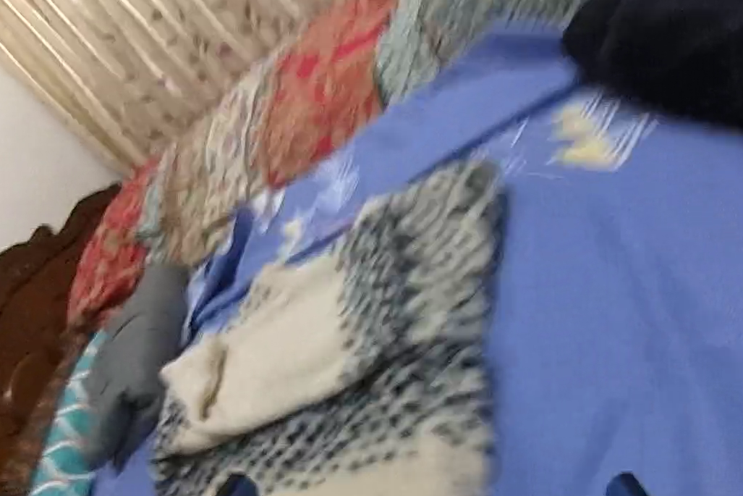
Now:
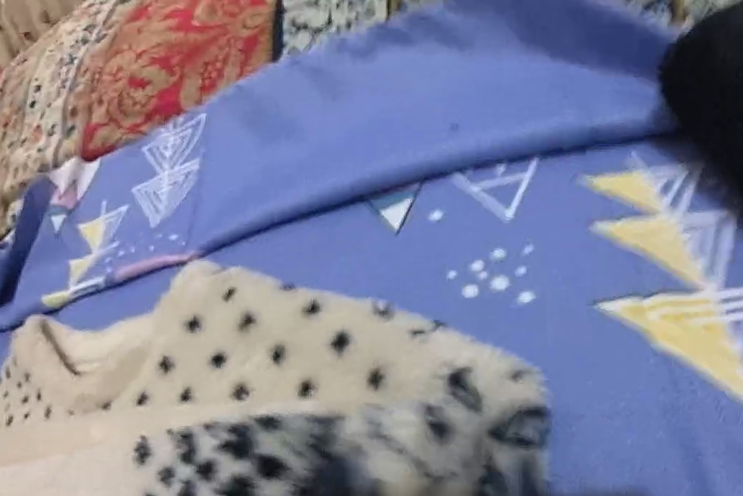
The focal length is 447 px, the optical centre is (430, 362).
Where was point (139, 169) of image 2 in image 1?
[318, 185]
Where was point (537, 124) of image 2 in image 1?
[522, 102]
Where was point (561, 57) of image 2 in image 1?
[529, 64]
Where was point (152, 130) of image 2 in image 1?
[319, 163]
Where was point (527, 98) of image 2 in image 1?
[515, 92]
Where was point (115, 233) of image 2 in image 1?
[310, 223]
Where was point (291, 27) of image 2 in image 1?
[389, 87]
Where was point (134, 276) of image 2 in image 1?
[331, 236]
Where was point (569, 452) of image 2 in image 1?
[533, 203]
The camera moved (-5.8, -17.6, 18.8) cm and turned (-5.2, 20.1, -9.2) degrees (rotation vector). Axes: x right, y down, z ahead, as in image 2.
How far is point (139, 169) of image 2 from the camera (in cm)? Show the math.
Same point in image 1: (318, 185)
Lens distortion: too large to triangulate
Depth ≈ 30.2 cm
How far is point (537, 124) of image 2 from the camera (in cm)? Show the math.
Same point in image 1: (522, 102)
Lens distortion: too large to triangulate
Depth ≈ 21.3 cm
